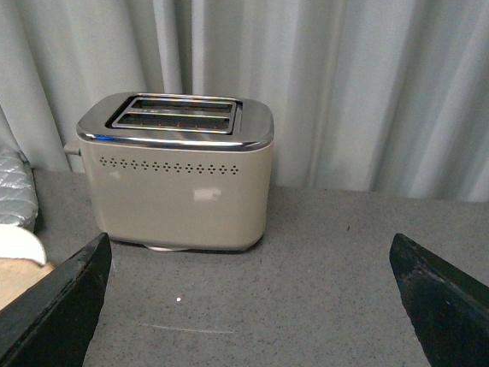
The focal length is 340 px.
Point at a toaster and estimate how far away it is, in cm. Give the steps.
Pixel: (177, 171)
Edge pixels: (84, 168), (269, 176)
Size in the image = sqrt((269 - 84)^2 + (176 - 168)^2) = 185 px
Real size ≈ 23.2 cm
Distance from the camera = focal length * real size / size in the image = 340 * 23.2 / 185 = 42.6 cm
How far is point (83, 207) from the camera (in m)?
0.575
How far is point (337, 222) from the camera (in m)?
0.543
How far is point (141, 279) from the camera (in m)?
0.444
